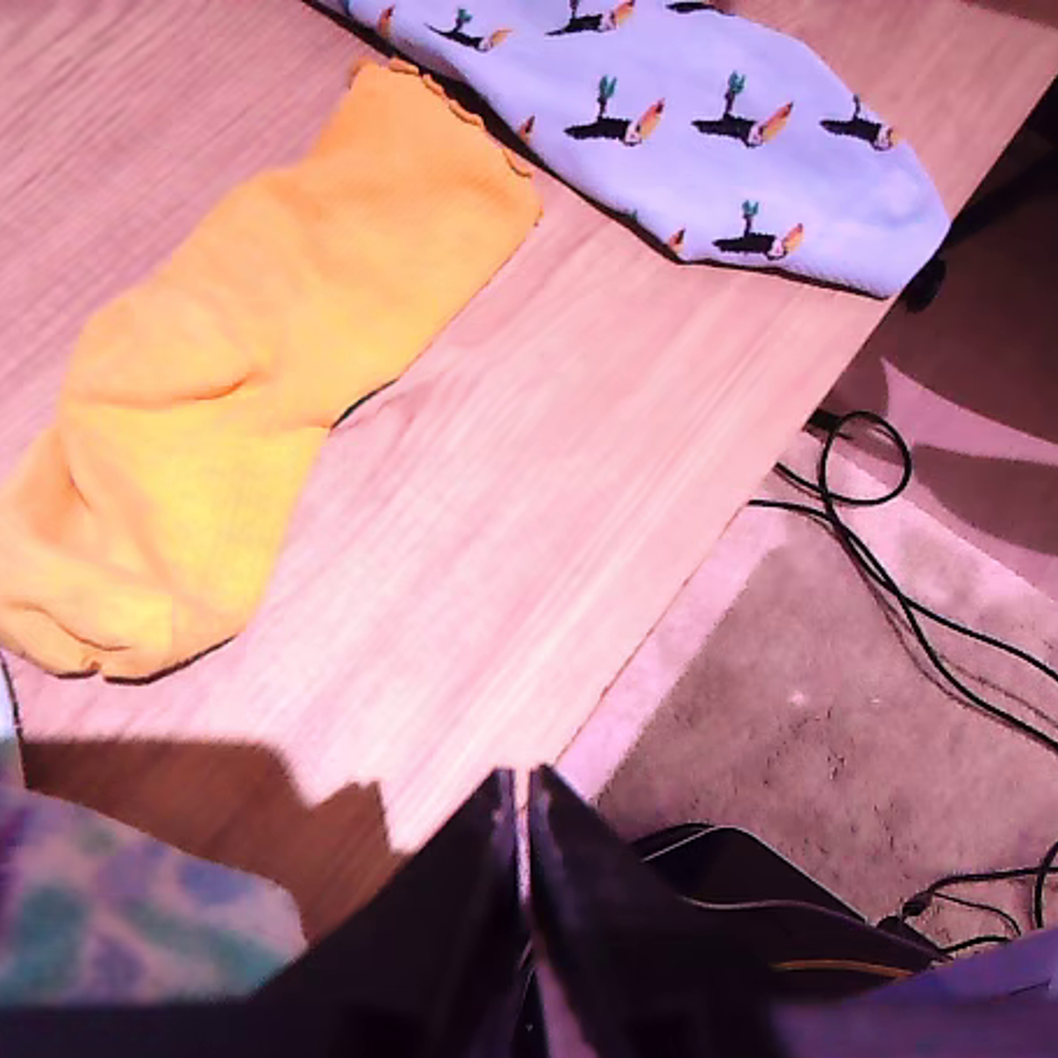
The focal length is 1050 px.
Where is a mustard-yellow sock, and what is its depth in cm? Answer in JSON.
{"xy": [249, 349], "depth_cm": 29.1}
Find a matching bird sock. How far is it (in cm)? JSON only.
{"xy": [703, 105], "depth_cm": 34.9}
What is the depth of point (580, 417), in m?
0.316
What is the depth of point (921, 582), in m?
1.240
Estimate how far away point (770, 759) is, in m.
1.107
